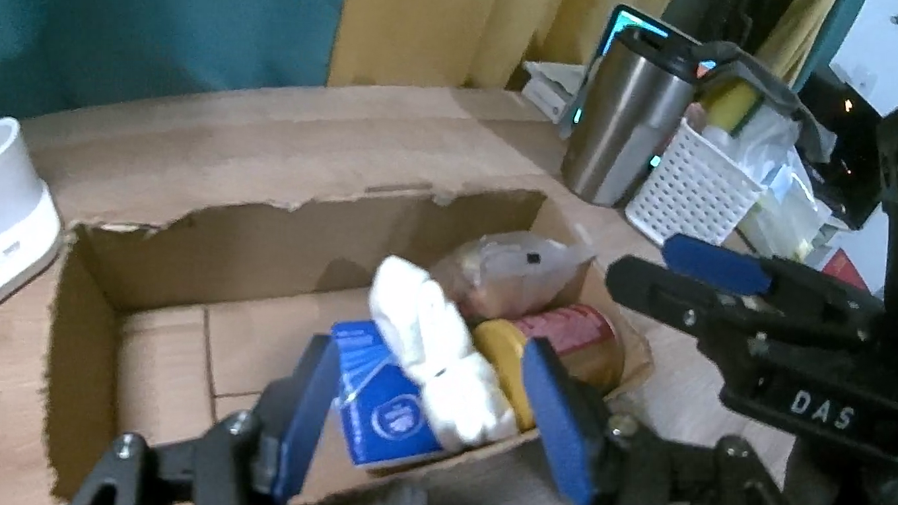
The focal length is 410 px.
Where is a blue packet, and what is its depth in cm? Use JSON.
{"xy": [378, 404], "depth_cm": 17.0}
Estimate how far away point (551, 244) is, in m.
0.196
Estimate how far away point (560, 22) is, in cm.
48.2
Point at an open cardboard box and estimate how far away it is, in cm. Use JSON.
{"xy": [99, 280], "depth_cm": 14.8}
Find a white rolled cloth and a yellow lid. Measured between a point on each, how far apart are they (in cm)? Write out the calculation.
White rolled cloth: at (436, 346), depth ≈ 16.2 cm
Yellow lid: at (504, 357), depth ≈ 17.0 cm
Difference across the image ≈ 3.1 cm
Depth difference = 17.0 - 16.2 = 0.8 cm
Total distance = √(difference across the image² + depth difference²) = √(3.1² + 0.8²) = 3.2 cm
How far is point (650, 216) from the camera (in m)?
0.339
